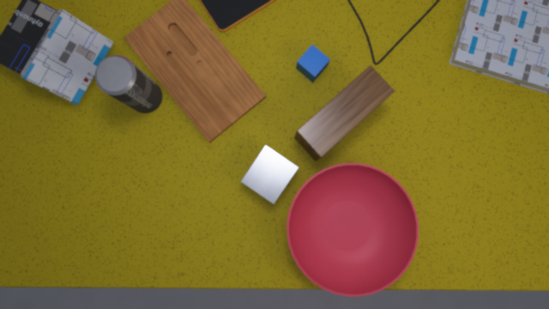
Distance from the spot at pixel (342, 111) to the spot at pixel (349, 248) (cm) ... 21.4
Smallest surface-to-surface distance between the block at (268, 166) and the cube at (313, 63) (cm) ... 12.8
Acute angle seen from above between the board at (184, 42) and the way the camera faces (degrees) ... 39
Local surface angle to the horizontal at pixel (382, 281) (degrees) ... 68
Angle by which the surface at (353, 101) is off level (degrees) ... 0
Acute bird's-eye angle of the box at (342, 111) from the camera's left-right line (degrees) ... 42
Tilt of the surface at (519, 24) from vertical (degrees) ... 90
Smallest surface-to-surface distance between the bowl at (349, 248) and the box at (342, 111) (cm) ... 1.6
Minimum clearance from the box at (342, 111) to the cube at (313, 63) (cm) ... 4.6
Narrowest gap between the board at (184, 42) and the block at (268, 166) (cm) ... 6.3
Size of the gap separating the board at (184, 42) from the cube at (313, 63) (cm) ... 6.6
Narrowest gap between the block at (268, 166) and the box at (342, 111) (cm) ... 3.0
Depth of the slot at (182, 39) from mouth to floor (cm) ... 0.9
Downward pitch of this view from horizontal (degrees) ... 85
